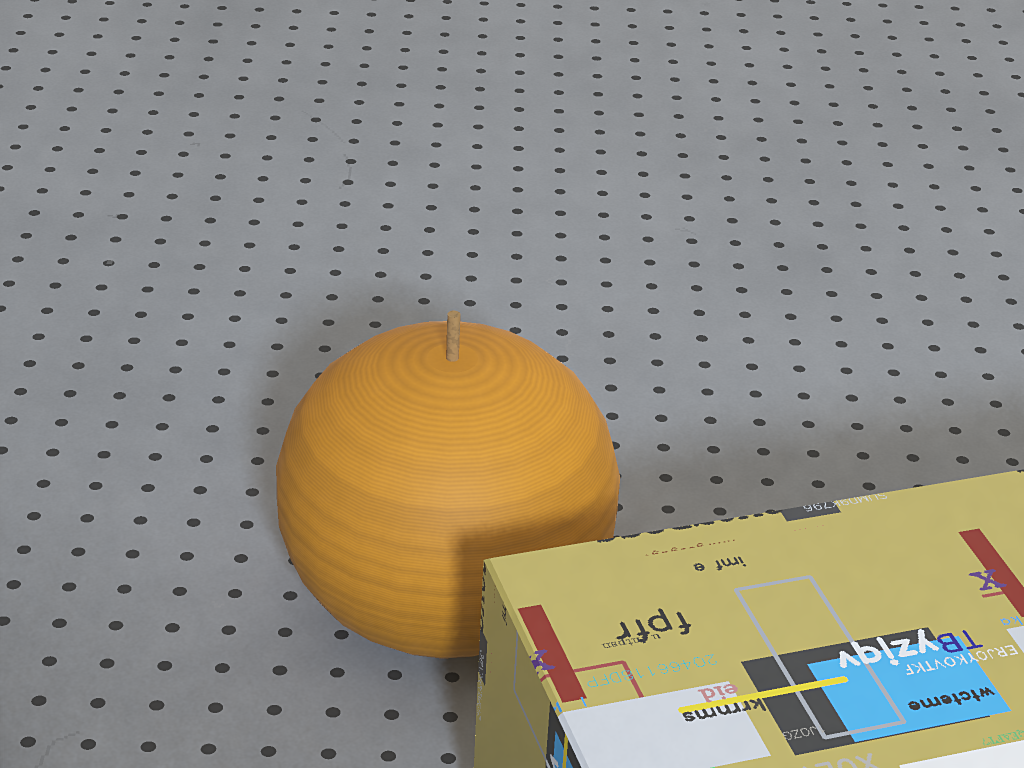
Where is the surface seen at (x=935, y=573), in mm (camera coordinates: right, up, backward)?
(73, -33, -391)

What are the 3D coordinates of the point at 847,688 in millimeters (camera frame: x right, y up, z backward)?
(54, -49, -366)

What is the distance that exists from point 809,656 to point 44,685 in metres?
0.164

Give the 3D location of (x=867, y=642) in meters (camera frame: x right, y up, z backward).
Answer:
(0.059, -0.043, -0.375)

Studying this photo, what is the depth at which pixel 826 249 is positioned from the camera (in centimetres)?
60.3

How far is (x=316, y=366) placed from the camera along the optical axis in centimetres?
54.8

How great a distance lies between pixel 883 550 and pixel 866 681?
0.035 metres

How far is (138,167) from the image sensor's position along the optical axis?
2.041ft

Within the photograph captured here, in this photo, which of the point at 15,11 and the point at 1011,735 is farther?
the point at 15,11

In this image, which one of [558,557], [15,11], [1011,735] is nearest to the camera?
[1011,735]

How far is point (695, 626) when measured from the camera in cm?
37.7

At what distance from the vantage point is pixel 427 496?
0.424 m

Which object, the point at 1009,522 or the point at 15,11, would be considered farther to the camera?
the point at 15,11

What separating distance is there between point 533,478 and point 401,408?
0.028m

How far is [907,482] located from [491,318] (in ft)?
0.374

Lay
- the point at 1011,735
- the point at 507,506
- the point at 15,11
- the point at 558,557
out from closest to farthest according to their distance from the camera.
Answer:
the point at 1011,735, the point at 558,557, the point at 507,506, the point at 15,11

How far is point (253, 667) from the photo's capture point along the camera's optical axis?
45.9 centimetres

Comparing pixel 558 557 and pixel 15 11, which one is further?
pixel 15 11

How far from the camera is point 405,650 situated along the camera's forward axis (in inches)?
17.56

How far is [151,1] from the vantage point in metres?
0.707

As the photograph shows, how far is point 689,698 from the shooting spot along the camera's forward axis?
0.362m

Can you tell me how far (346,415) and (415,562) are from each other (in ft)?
0.103
